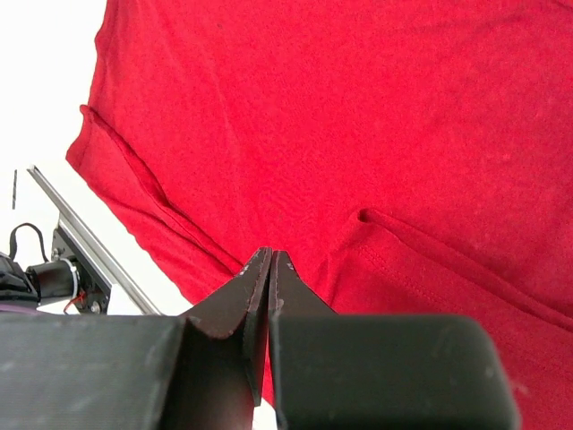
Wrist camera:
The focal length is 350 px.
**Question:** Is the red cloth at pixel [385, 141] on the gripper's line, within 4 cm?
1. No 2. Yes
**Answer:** 1

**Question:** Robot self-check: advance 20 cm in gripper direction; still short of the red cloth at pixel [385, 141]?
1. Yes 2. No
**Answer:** 2

